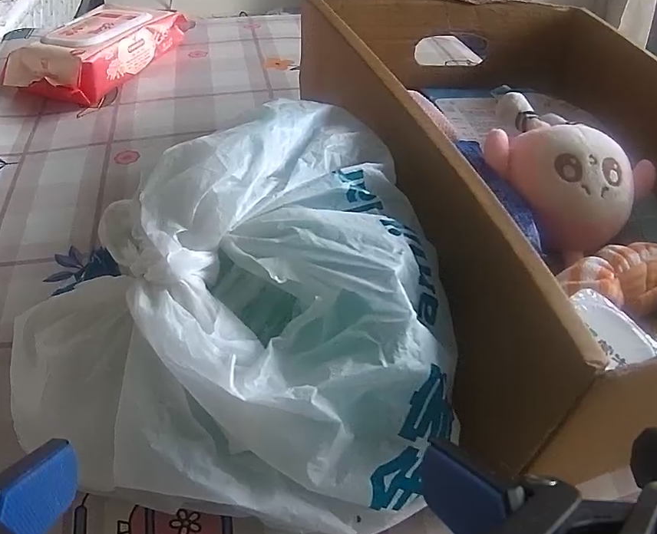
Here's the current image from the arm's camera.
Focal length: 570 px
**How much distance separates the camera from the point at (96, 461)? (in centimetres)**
approximately 21.2 centimetres

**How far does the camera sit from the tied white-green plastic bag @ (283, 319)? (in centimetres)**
approximately 21.9 centimetres

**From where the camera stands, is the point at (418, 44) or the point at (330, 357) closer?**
the point at (330, 357)

